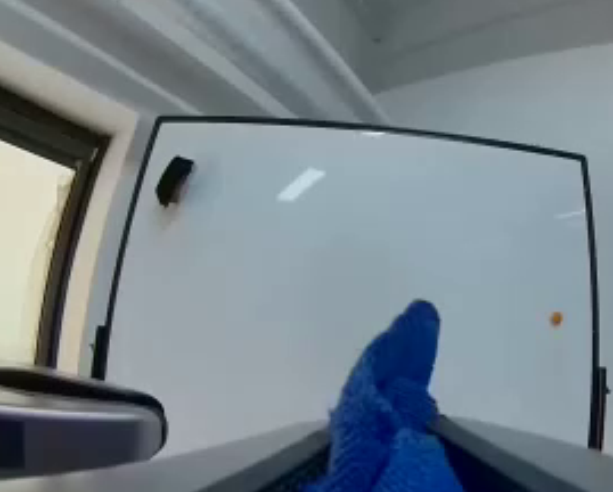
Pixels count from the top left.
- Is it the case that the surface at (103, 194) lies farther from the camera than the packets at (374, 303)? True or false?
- I don't see the packets anywhere in the frame.
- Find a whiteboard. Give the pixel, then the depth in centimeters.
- (347, 283), 78.0 centimeters
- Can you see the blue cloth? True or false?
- true
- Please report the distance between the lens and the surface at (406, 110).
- Depth: 185.1 centimeters.
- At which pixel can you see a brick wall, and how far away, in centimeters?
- I can't find the brick wall in this picture.
